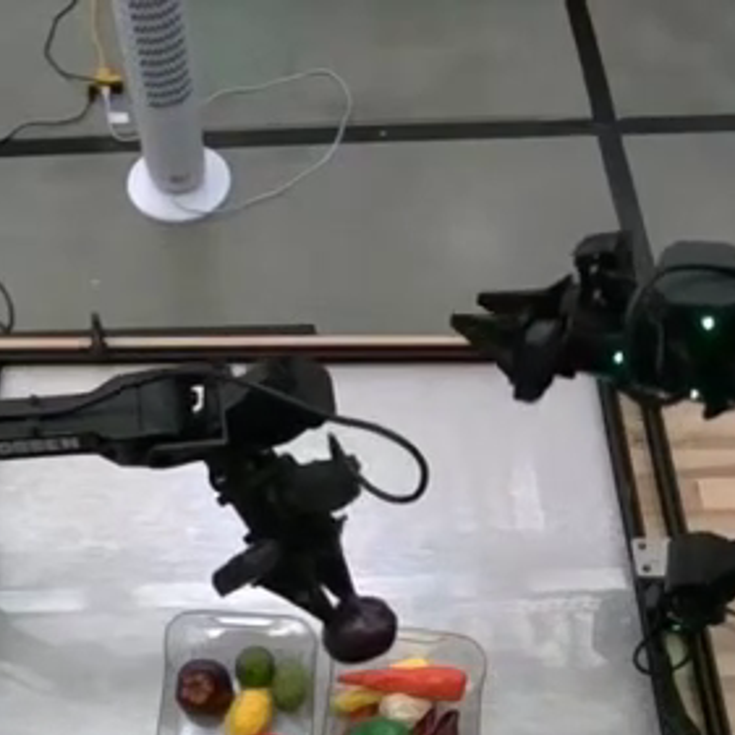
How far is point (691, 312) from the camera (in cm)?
54.6
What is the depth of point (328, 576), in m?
0.751
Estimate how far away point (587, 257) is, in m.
0.610
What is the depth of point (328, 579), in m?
0.751
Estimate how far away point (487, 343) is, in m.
0.662
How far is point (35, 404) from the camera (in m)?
0.665
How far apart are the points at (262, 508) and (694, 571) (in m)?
0.500
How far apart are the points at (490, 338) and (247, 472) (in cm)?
22.5
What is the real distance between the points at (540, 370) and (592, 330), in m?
0.073
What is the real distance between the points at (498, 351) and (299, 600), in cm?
26.5
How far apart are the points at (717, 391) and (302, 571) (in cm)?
34.5
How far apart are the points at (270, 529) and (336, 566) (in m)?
0.077
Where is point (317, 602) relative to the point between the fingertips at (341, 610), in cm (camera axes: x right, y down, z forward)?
-2.2, -1.1, -2.3
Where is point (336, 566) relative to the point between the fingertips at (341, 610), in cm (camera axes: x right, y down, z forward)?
-0.4, -3.8, 0.7
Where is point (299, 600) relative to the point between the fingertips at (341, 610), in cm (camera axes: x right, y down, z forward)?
-3.7, -1.2, -1.8
